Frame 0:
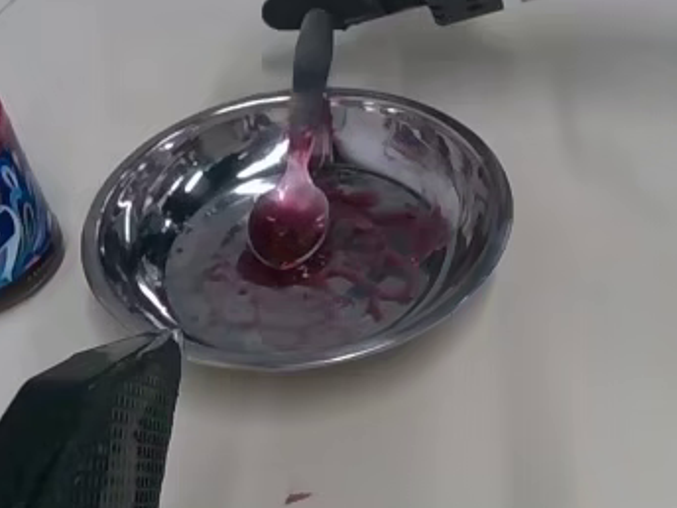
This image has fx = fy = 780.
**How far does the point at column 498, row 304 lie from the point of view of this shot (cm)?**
24.5 centimetres

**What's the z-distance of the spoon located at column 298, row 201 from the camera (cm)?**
26.8 centimetres

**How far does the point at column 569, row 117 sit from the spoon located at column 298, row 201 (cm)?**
12.5 centimetres

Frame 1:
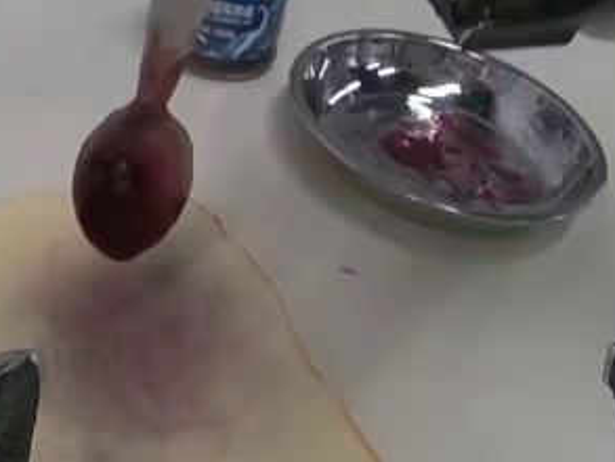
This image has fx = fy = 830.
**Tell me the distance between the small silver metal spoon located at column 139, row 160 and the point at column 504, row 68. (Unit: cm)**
23.4 centimetres

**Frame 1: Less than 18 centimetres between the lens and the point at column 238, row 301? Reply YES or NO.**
NO

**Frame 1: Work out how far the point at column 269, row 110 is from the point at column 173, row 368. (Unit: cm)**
16.6 centimetres

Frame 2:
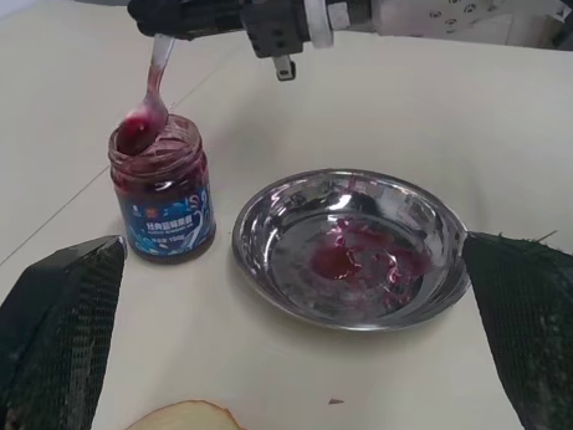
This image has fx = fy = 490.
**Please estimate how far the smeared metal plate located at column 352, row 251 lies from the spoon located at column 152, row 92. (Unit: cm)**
15.3 centimetres

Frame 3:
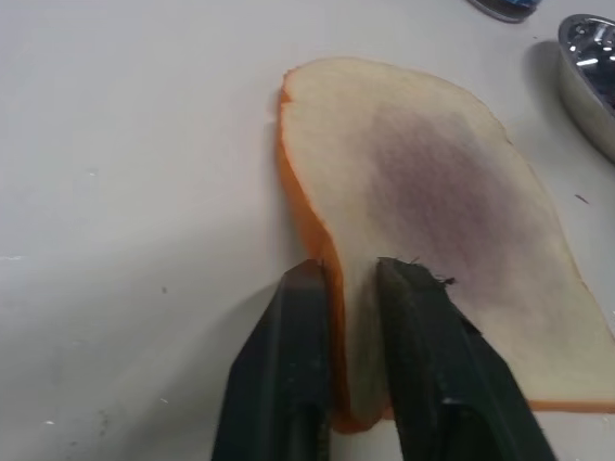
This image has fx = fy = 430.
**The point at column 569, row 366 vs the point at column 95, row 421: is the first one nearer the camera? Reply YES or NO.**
NO

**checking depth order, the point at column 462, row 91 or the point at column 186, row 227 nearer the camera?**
The point at column 186, row 227

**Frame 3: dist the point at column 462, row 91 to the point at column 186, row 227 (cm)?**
12.3 centimetres

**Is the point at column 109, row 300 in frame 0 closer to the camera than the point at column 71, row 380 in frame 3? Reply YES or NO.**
NO

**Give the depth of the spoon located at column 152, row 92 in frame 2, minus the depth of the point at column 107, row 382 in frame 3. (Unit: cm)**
18.4 centimetres

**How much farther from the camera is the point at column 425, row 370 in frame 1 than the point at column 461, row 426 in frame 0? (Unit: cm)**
6.1 centimetres

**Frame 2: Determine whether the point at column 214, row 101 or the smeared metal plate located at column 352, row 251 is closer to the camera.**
The smeared metal plate located at column 352, row 251

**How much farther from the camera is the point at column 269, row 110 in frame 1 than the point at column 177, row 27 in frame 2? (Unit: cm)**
9.4 centimetres

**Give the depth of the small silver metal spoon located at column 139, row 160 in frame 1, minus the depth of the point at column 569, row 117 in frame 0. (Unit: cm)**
-10.5 centimetres

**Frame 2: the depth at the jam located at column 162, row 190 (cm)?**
27.1 centimetres

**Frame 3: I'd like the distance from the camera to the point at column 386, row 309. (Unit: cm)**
8.6 centimetres

